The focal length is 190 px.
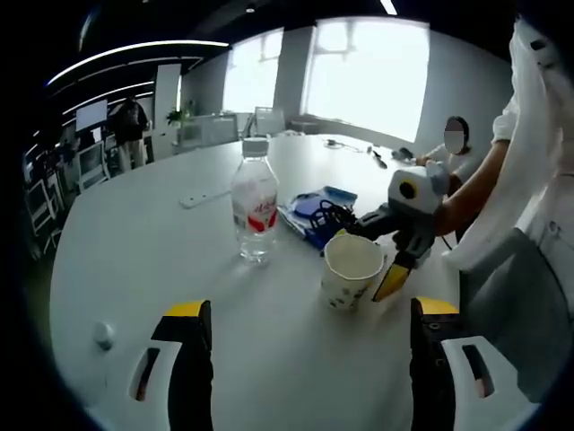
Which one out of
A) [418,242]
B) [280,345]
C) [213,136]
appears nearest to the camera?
[280,345]

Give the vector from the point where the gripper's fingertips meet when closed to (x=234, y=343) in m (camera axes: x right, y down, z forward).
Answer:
(-0.076, 0.084, 0.045)

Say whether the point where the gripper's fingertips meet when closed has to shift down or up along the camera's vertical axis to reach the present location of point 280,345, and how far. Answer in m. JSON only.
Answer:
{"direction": "down", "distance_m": 0.086}

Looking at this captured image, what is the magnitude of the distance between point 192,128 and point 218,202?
1.910 metres

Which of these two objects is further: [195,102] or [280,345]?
[195,102]

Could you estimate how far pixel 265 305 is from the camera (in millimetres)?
220

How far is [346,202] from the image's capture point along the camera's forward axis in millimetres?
460

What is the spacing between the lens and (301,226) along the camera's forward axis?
13.81 inches

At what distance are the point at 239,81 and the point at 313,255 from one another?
4355 millimetres

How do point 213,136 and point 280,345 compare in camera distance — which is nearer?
point 280,345

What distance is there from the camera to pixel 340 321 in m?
0.211

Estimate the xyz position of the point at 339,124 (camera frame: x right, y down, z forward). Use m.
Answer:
(0.479, -1.359, 2.397)

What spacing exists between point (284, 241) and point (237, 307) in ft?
0.489

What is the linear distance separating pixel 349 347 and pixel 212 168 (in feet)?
2.189

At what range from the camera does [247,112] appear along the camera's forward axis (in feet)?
10.645

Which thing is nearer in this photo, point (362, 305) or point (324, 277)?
point (324, 277)

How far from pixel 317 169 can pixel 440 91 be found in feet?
6.831

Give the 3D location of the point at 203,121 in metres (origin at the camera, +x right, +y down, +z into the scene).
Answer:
(-1.092, -1.066, 1.620)

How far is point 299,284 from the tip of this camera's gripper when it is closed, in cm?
13.7

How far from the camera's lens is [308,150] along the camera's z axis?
97.5cm

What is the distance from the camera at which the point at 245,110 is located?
3327mm

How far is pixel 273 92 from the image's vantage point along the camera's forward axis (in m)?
2.630

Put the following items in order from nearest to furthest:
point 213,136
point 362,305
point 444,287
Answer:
1. point 362,305
2. point 444,287
3. point 213,136

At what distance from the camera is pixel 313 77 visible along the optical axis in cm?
231.8

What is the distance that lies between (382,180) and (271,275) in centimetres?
61.3

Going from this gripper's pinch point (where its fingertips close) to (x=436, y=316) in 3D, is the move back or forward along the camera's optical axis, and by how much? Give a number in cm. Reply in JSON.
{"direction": "back", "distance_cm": 5.4}

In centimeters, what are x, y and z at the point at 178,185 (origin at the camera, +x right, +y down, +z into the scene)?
(-38.2, -10.9, 47.3)
